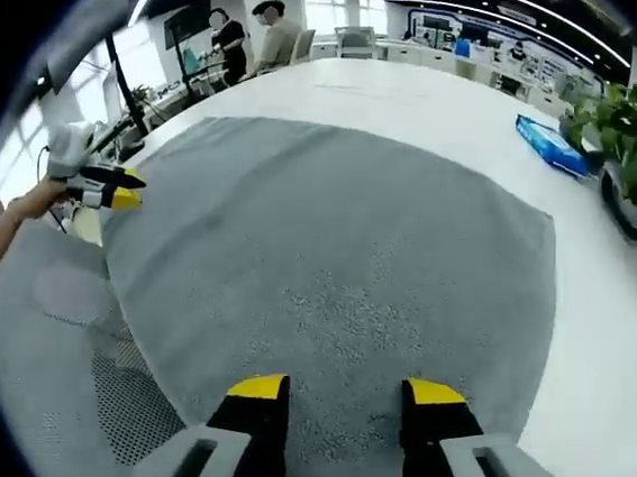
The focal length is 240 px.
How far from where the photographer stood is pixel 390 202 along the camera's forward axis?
20.2 cm

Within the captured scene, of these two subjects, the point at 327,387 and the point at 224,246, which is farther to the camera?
the point at 224,246

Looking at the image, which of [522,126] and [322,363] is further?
[522,126]

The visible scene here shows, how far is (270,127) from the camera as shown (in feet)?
1.172

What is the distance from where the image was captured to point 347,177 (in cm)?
23.2

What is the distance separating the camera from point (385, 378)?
4.36 inches

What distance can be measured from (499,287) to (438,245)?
59 mm

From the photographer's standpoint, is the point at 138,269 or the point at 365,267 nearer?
the point at 365,267

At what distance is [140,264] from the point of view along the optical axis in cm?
19.8

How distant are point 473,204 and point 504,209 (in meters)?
0.040

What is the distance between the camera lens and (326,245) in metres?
0.179

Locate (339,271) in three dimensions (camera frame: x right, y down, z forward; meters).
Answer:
(0.015, 0.023, 0.162)

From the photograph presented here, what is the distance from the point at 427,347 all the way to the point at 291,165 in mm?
226

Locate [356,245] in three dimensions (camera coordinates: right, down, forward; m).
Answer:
(0.028, 0.005, 0.175)

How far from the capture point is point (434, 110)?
1.200ft

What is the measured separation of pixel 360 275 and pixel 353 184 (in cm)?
10.2

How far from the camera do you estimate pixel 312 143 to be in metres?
0.293
